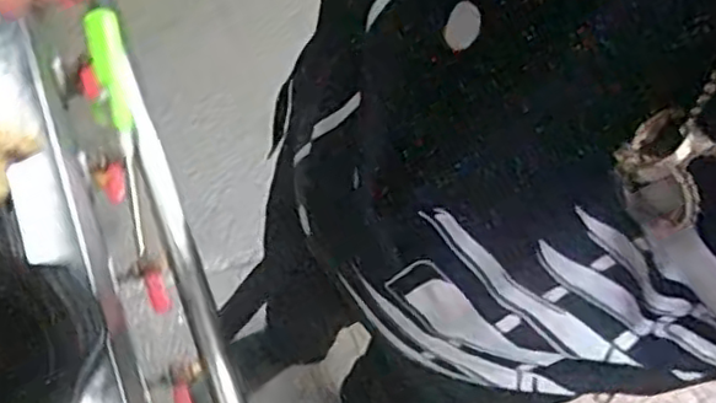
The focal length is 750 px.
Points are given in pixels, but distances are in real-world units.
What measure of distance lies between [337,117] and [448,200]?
0.288 feet

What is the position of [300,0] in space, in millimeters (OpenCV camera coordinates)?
(-64, -206, 784)

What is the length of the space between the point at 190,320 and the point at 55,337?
14.3 centimetres

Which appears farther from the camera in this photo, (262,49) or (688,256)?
(262,49)

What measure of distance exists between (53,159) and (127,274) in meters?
0.130

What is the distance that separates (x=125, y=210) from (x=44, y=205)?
0.101 meters

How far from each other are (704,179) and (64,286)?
0.482m

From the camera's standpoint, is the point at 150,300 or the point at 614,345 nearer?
the point at 614,345

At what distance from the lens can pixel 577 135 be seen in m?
0.307

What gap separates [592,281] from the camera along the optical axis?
34.5 centimetres

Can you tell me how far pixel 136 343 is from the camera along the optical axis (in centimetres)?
65.9

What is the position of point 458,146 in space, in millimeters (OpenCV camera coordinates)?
(42, -24, 346)

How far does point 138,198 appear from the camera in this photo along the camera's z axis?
0.718 meters

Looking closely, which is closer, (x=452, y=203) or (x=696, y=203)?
(x=696, y=203)

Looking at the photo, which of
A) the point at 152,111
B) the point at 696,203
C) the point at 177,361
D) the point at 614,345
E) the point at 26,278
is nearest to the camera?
the point at 696,203

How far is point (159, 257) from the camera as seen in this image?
0.705 m

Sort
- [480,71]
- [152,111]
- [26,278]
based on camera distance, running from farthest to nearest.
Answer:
[152,111]
[26,278]
[480,71]

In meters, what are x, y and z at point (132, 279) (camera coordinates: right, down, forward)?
(-0.218, 0.075, 0.687)

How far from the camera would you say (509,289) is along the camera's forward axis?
36.6 cm

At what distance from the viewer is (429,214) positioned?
36.6 centimetres

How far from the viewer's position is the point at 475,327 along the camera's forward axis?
0.388m

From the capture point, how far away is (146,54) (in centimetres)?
73.3

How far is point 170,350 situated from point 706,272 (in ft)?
1.590
